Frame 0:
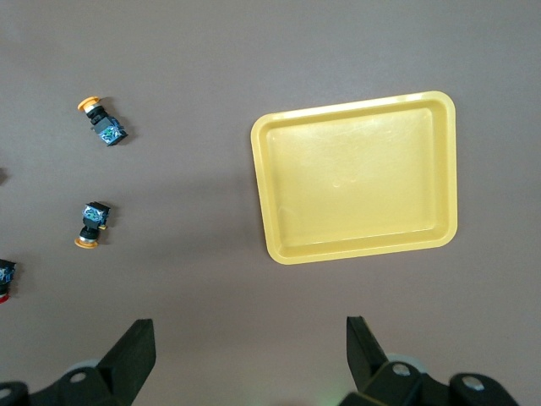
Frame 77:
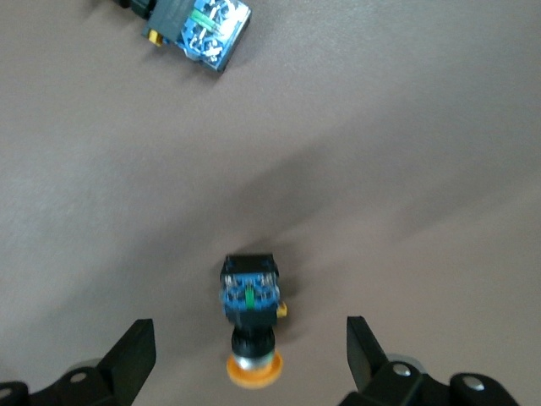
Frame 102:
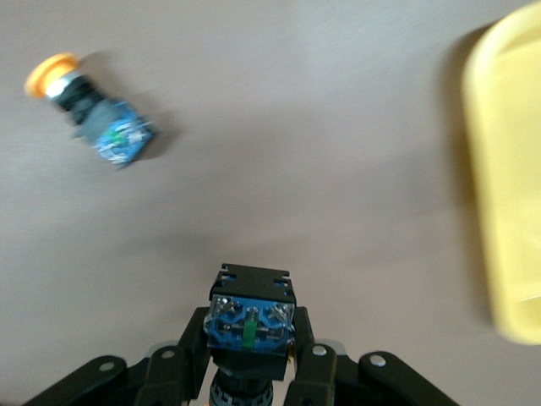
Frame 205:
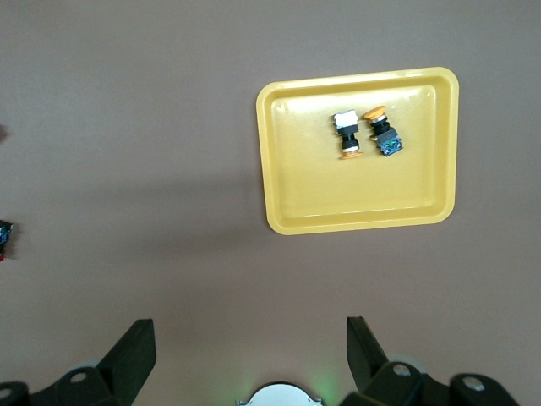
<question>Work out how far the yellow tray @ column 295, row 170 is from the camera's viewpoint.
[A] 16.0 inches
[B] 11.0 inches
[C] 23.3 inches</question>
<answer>C</answer>
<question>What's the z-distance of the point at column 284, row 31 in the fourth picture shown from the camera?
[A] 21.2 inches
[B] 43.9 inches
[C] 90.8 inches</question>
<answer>A</answer>
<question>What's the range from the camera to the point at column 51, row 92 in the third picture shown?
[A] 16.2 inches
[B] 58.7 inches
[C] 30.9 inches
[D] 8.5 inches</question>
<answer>D</answer>
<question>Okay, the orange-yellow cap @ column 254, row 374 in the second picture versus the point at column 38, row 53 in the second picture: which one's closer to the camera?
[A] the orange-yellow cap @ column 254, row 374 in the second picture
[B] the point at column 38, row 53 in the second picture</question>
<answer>B</answer>
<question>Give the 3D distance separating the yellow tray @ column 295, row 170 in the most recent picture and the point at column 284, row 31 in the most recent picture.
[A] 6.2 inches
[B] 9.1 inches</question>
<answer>B</answer>
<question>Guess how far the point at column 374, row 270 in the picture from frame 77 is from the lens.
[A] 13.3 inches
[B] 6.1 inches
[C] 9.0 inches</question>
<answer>C</answer>
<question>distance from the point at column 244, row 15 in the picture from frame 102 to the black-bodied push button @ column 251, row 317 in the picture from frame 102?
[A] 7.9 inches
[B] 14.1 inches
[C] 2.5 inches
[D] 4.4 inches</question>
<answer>A</answer>
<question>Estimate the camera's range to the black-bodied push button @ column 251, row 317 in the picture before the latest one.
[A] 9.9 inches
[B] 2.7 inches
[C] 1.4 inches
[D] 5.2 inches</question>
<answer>D</answer>
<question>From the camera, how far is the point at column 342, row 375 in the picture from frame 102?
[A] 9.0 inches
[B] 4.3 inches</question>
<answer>B</answer>
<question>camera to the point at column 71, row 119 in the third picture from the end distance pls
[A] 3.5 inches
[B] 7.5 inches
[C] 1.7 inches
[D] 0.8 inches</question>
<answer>B</answer>
